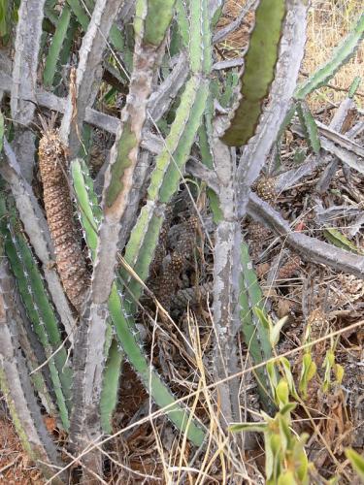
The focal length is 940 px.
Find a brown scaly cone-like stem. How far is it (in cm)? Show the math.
Location: (62, 215)
Edges: (43, 122), (78, 308)
Span in the image = √((78 - 43)² + (308 - 122)²) = 189 px
Physical span ≈ 22.0 cm
Distance = focal length · physical span / span in the image = 940 · 22.0 / 189 = 109.4 cm
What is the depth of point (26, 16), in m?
1.140
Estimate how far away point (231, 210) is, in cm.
103.4
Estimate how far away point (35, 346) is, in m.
1.154
